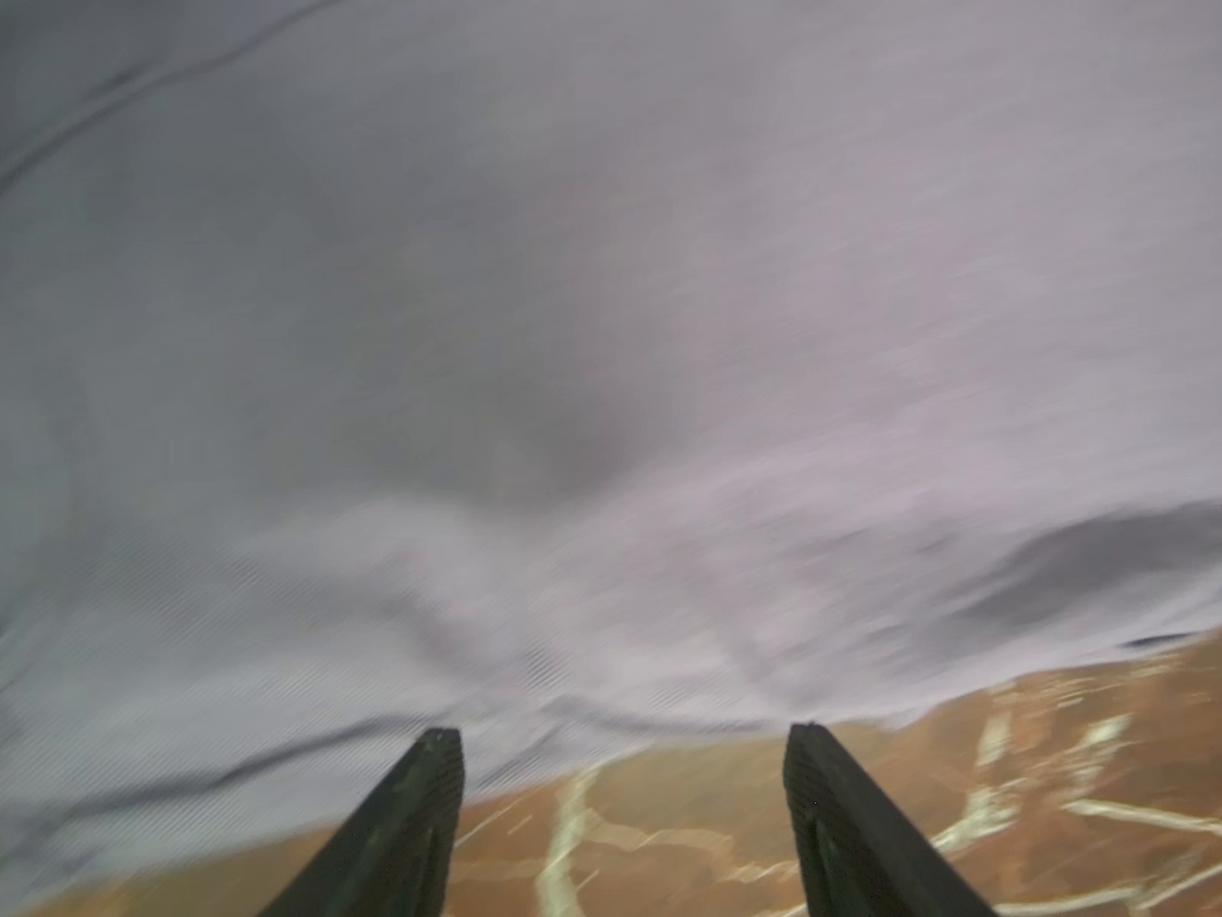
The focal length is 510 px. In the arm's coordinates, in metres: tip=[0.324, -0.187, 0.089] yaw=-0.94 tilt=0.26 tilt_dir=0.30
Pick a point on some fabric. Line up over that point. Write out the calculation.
Fabric: pixel (586, 380)
Spot straight below the gripper: (603, 572)
Error right in the image: about -0.004 m
Error up in the image: about 0.057 m
Image right, in the arm's axes = (cos(yaw), sin(yaw)) = (cos(-0.94), sin(-0.94)) = (0.590, -0.808)
Image up, in the arm's axes = (-sin(yaw), cos(yaw)) = (0.808, 0.590)
Move = error right * image right + error up * image up = -0.004 * (0.590, -0.808) + 0.057 * (0.808, 0.590) = (0.044, 0.037) m
New position = tip + move = (0.324, -0.187) + (0.044, 0.037) = (0.368, -0.150) m
Distance to move = sqrt(0.044^2 + 0.037^2) = 0.057 m
Lined up already (within 0.02 m)? 0.057 >= 0.02, so no
